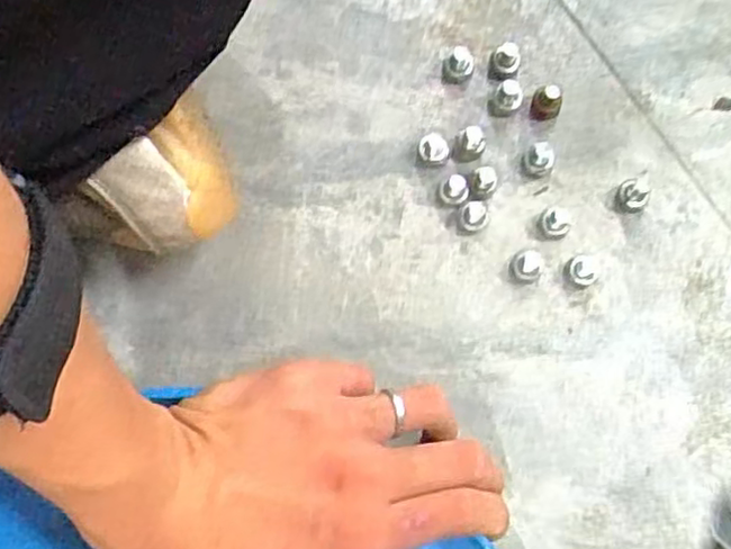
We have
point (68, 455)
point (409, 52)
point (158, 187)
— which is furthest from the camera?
point (409, 52)

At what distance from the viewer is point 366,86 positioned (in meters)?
0.37

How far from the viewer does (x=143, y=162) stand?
270 millimetres

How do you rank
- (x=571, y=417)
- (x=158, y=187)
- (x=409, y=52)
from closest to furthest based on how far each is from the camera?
(x=158, y=187) → (x=571, y=417) → (x=409, y=52)

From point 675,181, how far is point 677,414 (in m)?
0.11

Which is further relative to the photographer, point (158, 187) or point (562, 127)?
point (562, 127)

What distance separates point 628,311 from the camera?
34.3cm

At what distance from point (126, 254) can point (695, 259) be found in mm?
259

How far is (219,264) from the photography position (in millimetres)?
349

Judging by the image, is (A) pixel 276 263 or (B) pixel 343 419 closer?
(B) pixel 343 419

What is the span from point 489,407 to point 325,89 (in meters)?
0.17

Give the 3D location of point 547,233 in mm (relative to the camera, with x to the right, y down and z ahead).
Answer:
(83, -19, 350)

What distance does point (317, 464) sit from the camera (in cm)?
27.5

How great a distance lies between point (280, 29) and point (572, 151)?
6.05 inches

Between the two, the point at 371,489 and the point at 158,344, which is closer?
the point at 371,489

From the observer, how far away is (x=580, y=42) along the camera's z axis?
37.6 cm

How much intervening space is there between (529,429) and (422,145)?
0.14m

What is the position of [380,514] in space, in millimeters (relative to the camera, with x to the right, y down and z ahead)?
(5, 86, 273)

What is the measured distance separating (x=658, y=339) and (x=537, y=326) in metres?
0.05

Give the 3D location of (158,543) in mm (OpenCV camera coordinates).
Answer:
(-70, 91, 257)

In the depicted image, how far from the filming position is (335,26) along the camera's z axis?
375 mm

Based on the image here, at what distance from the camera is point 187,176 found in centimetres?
27.3

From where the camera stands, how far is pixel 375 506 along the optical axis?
0.898 feet
